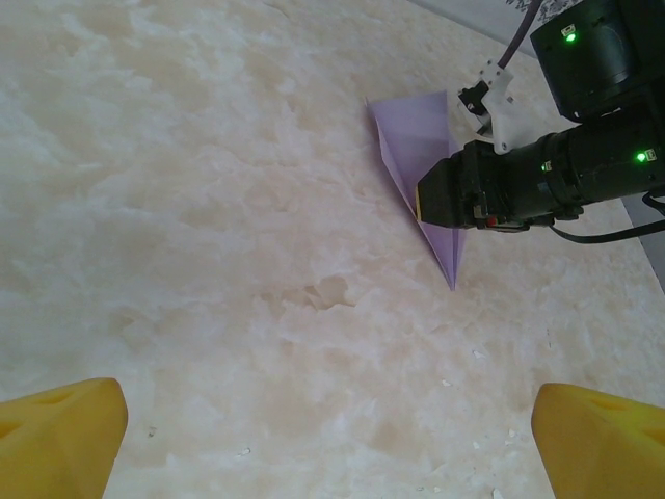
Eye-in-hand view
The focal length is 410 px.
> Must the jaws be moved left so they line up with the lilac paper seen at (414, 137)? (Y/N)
N
